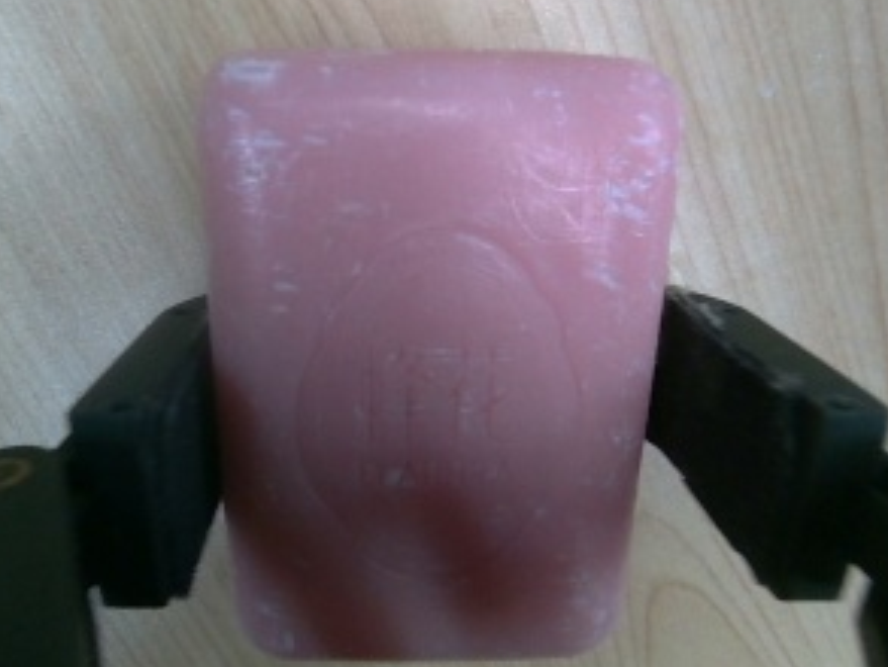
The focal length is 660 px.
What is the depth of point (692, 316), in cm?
7.7
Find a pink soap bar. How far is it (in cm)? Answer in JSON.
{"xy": [440, 186], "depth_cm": 6.3}
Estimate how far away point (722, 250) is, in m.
0.100
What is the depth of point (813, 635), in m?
0.118
